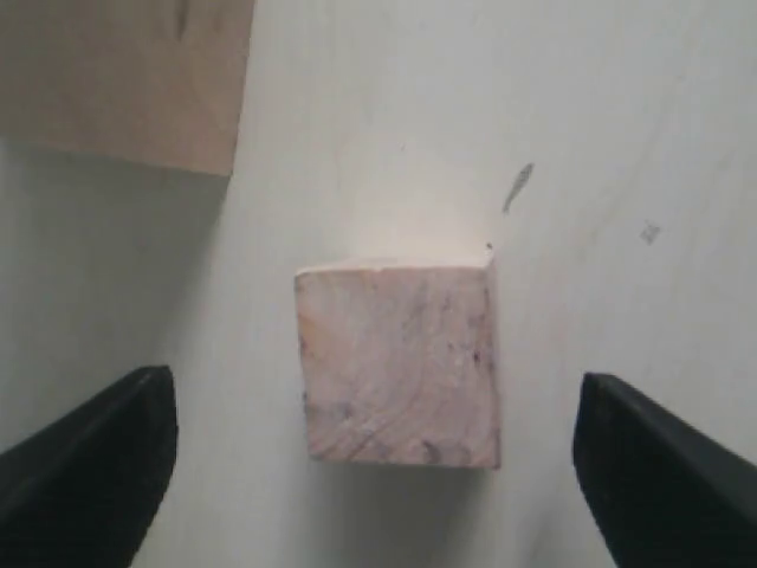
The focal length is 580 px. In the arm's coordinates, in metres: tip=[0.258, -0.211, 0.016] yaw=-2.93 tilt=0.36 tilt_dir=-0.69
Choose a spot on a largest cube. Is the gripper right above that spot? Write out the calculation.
Largest cube: pixel (123, 76)
Where the gripper would land: (384, 413)
Offset right in the picture ≈ -0.050 m
Offset up in the picture ≈ 0.067 m
Picture right, in the arm's axes = (cos(yaw), sin(yaw)) = (cos(-2.93), sin(-2.93)) = (-0.978, -0.210)
Picture up, in the arm's axes = (-sin(yaw), cos(yaw)) = (0.210, -0.978)
Move = offset right * picture right + offset up * picture up = -0.050 * (-0.978, -0.210) + 0.067 * (0.210, -0.978) = (0.063, -0.055) m
Goal = tip + move = (0.258, -0.211) + (0.063, -0.055) = (0.321, -0.266) m
Distance to move = sqrt(0.063^2 + (-0.055)^2) = 0.084 m
Lined up (within 0.02 m)? 0.084 >= 0.02, so no
